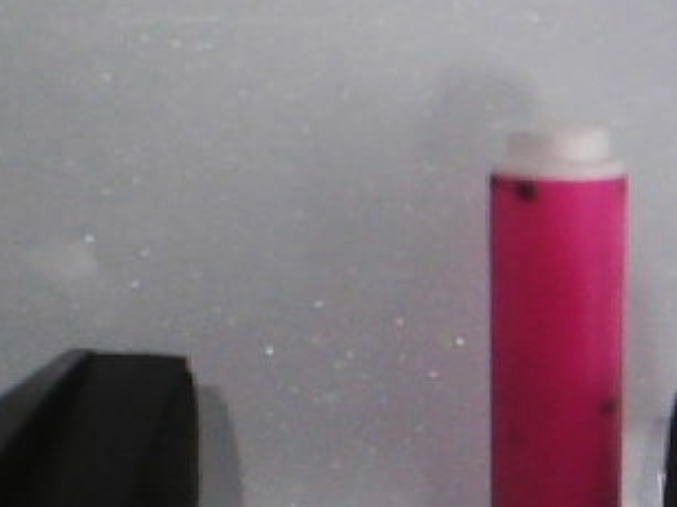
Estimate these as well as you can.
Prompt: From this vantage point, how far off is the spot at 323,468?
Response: The range from the camera to the spot at 323,468 is 13.5 centimeters.

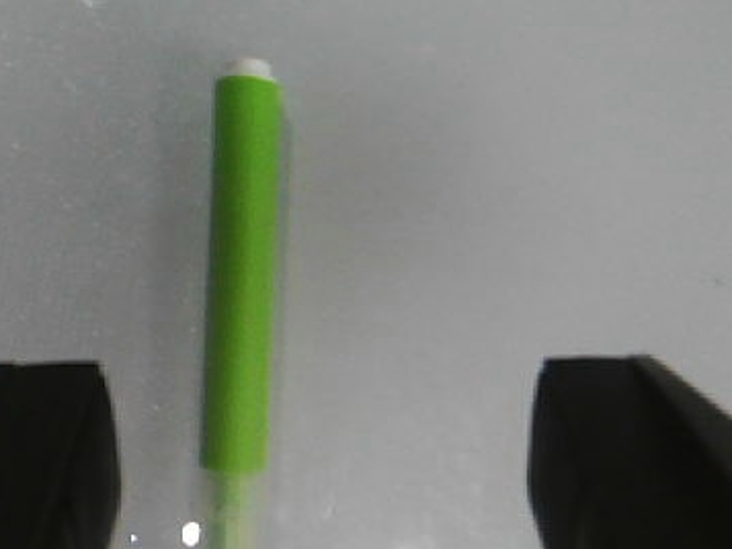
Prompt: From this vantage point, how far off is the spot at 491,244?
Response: The range from the camera to the spot at 491,244 is 25.7 centimeters.

